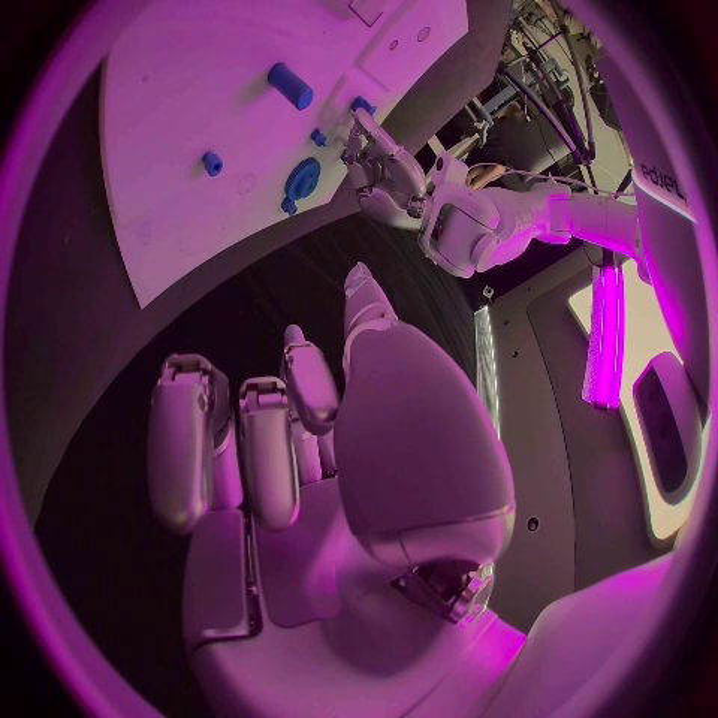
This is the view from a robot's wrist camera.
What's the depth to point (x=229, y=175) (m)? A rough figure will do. 0.14
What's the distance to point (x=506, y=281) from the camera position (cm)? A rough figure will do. 215
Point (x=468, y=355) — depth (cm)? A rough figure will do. 192
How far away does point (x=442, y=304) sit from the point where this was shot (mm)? 1825
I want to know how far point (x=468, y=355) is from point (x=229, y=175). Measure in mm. 2218
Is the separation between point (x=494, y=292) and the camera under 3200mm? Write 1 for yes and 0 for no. 1
